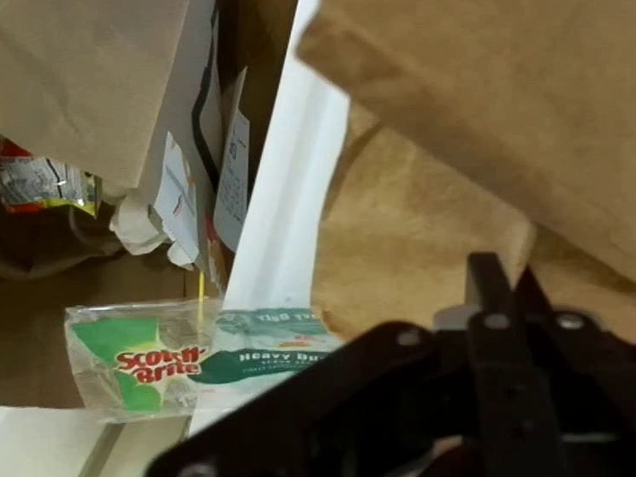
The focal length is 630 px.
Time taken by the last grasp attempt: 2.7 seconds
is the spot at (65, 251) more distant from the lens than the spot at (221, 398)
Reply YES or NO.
YES
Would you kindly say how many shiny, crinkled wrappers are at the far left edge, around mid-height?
One
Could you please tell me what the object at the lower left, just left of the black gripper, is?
A Scotch-Brite plastic package
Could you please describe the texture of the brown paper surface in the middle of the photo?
It looks creased and wrinkled, with a matte paper finish.
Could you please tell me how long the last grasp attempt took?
2.7 seconds
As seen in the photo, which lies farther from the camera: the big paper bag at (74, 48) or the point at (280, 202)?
big paper bag
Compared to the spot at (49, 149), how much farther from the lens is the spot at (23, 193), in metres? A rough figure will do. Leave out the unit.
0.15
